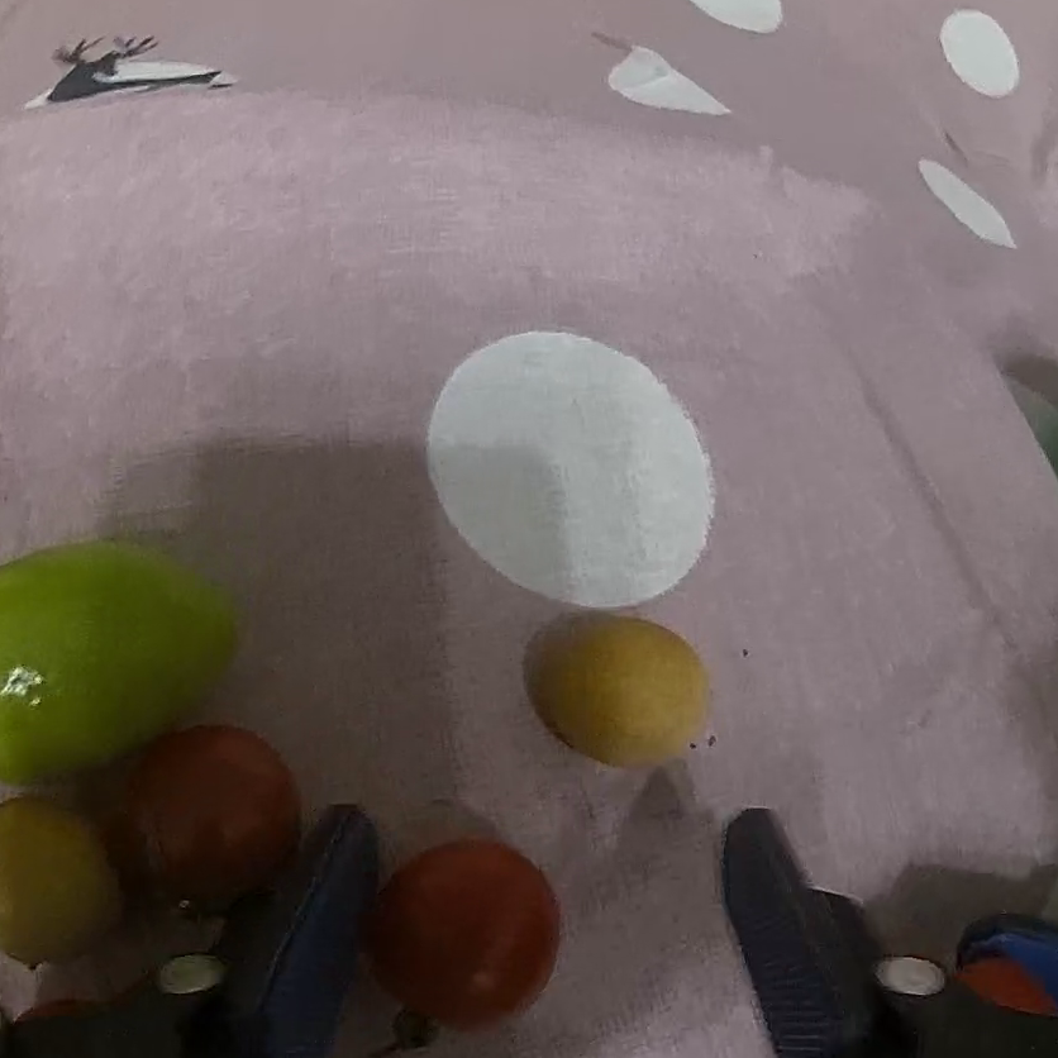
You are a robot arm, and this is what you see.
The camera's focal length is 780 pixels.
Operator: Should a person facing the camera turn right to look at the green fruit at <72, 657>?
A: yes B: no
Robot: A
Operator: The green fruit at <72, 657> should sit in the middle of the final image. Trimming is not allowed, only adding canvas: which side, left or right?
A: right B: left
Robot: B
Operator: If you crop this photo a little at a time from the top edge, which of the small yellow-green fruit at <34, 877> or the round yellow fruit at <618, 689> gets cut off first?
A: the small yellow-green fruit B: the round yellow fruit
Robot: B
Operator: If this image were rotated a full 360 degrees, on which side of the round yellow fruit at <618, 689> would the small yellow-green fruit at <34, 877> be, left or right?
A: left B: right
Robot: A
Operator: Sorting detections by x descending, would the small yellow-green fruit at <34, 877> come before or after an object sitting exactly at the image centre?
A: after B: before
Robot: A
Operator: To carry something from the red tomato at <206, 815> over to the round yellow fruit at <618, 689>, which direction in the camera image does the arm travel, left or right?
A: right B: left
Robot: A
